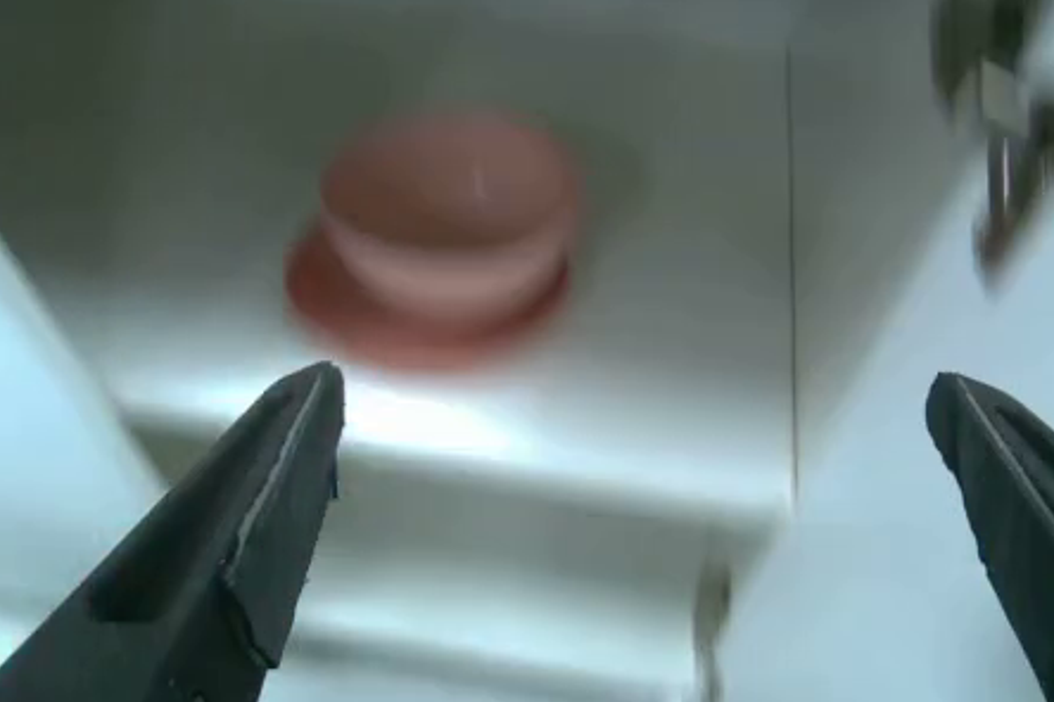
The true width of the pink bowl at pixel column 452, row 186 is 142 mm.
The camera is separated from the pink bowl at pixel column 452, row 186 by 486 mm.
